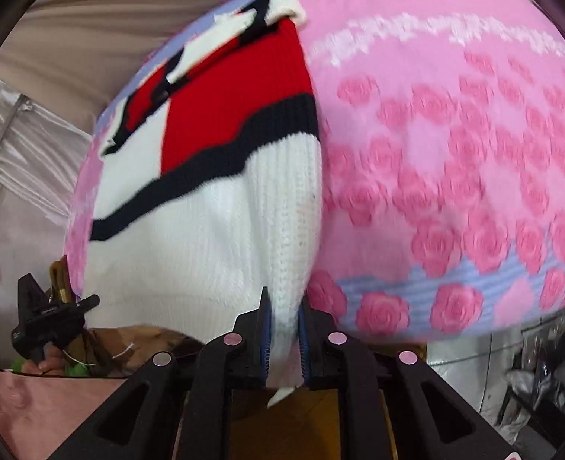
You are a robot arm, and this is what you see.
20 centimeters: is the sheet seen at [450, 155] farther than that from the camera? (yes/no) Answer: No.
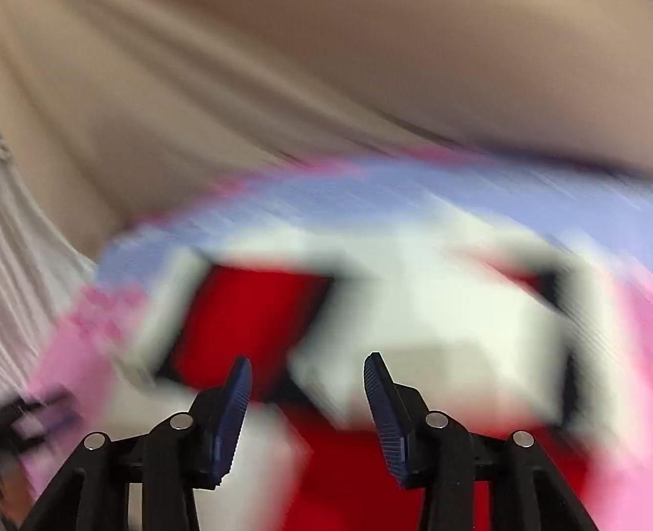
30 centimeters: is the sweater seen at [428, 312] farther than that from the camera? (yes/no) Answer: No.
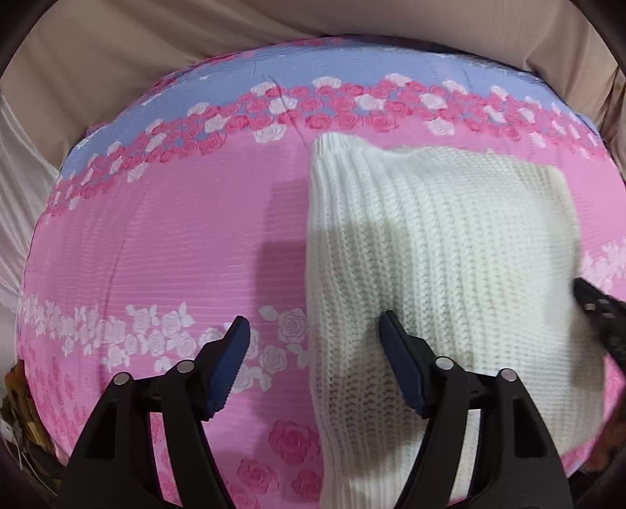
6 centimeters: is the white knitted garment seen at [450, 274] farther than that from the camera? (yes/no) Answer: Yes.
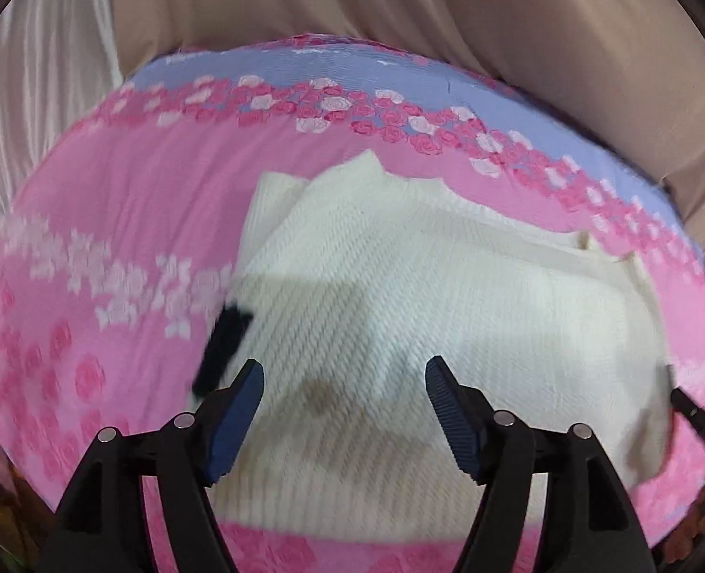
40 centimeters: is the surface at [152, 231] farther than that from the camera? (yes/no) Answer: No.
